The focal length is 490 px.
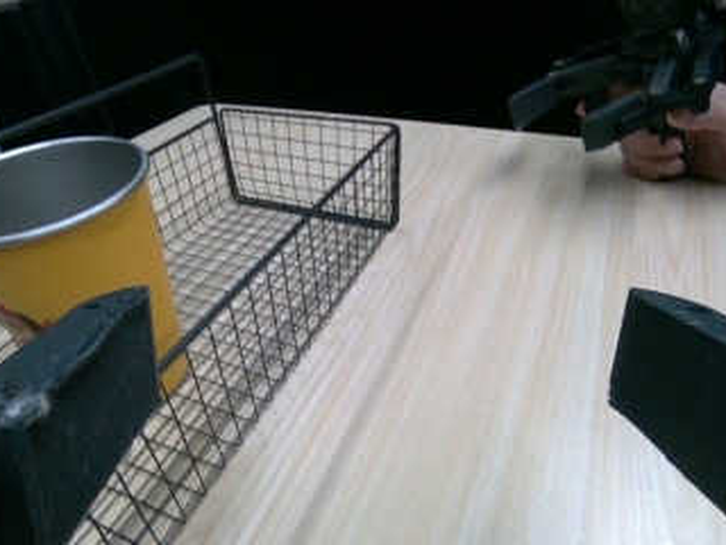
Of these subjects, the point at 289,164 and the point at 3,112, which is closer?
the point at 289,164

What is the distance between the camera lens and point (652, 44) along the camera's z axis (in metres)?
0.347

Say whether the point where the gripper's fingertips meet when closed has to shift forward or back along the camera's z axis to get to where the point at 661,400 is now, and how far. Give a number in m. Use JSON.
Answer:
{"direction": "back", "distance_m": 0.029}

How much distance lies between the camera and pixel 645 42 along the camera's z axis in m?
0.353

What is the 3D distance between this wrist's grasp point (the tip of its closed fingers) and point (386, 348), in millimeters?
160

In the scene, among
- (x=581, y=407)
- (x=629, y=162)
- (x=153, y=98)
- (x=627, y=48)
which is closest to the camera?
(x=581, y=407)

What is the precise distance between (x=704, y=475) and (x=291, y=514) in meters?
0.158

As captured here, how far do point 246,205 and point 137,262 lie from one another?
0.221 m

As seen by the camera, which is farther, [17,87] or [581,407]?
[17,87]

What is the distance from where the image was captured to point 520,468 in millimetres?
209

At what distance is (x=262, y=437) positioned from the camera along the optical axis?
0.226 metres

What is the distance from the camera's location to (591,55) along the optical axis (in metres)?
0.391

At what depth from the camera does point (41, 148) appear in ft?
0.701

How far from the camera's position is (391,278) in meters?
0.319

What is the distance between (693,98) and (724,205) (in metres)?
0.112

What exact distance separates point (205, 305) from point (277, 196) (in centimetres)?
14.8

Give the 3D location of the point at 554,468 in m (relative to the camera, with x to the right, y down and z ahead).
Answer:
(0.080, 0.082, 0.209)

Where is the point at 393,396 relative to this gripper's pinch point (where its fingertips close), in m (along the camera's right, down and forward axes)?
(0.010, 0.053, 0.129)

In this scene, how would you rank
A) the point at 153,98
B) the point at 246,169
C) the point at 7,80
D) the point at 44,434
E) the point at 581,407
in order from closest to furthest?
the point at 44,434, the point at 581,407, the point at 246,169, the point at 153,98, the point at 7,80

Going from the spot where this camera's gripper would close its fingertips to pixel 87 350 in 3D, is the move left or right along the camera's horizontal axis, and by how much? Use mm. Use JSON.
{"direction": "left", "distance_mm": 41}

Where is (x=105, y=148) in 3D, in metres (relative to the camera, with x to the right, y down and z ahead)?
(-0.116, -0.056, 0.216)

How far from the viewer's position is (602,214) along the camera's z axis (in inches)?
14.58

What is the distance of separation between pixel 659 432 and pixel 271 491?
161 millimetres

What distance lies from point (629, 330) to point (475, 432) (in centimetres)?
14.7

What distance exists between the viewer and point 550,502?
0.646 feet

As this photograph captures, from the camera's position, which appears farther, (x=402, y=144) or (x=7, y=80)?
(x=7, y=80)

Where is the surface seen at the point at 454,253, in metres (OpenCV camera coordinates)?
(0.062, -0.013, 0.340)
